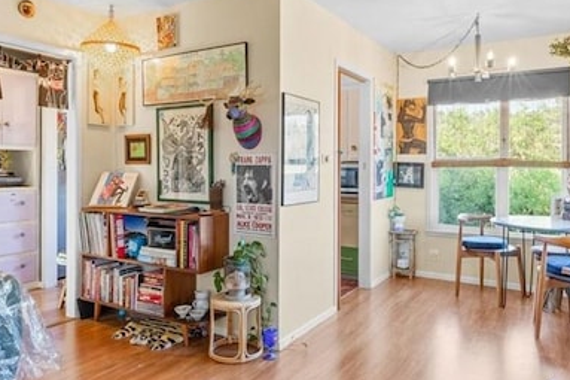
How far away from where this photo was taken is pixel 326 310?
12.4 ft

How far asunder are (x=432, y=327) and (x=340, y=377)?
3.79 feet

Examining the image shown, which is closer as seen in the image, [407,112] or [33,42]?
[33,42]

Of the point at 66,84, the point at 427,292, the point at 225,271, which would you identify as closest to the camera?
the point at 225,271

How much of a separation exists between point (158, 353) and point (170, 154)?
147 cm

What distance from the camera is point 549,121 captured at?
14.5ft

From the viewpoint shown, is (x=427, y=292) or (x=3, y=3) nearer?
(x=3, y=3)

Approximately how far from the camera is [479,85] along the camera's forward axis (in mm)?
4612

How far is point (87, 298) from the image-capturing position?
12.3ft

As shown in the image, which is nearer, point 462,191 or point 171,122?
point 171,122

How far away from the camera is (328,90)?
148 inches

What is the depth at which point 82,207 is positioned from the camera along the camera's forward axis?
3.78m

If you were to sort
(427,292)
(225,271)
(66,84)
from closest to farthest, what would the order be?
(225,271) < (66,84) < (427,292)

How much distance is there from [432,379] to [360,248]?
2.07 m

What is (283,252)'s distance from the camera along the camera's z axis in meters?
3.18

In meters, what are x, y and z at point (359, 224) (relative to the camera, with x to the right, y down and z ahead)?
(0.77, 0.35, 4.69)

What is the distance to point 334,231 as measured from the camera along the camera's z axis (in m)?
3.91

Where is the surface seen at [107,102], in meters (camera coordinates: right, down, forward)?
(-1.52, -0.76, 3.93)

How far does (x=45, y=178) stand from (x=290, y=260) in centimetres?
298

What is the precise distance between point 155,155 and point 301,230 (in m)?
1.34

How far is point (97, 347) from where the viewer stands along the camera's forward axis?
3.20m

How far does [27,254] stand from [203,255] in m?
2.54

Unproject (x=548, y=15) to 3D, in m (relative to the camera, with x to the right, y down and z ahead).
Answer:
(2.20, -1.45, 3.73)
